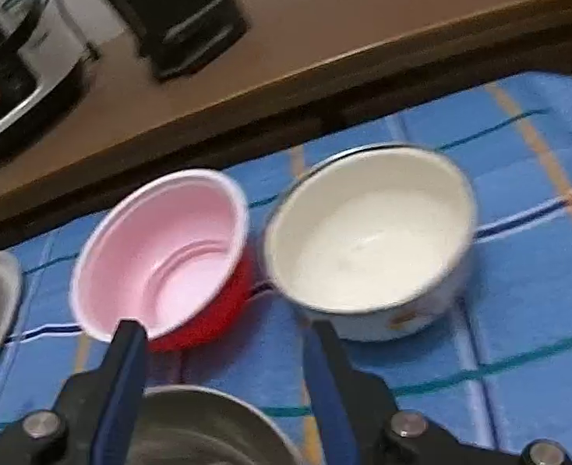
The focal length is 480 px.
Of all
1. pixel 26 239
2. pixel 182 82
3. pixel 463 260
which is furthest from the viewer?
pixel 26 239

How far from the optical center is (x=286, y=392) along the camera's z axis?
22.9 cm

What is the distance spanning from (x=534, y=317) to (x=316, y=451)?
11.9 centimetres

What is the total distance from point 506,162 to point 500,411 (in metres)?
0.153

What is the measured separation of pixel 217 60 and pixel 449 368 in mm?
351

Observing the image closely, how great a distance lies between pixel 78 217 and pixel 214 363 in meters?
0.269

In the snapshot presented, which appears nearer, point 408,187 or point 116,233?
point 408,187

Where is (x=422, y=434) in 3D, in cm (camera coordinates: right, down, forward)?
(2.5, 3.6, 7.8)

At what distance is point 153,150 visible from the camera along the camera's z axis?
0.396 metres

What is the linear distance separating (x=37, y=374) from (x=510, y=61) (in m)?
0.435

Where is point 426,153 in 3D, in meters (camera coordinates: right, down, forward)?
(0.074, -0.040, 0.239)

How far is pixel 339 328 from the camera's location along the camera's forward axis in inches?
8.20

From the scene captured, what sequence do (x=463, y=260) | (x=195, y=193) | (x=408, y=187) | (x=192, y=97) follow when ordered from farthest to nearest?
(x=192, y=97)
(x=195, y=193)
(x=408, y=187)
(x=463, y=260)

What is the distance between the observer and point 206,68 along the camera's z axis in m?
0.430

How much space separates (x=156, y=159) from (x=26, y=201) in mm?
153

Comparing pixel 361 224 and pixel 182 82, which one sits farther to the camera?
pixel 182 82

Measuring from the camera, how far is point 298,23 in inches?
16.70

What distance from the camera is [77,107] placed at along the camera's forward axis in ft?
1.671

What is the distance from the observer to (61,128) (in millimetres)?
488

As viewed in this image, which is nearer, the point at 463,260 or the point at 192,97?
the point at 463,260

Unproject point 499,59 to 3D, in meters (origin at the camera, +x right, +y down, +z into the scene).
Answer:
(0.176, -0.135, 0.340)

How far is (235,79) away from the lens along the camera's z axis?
385mm

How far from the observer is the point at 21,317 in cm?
34.7
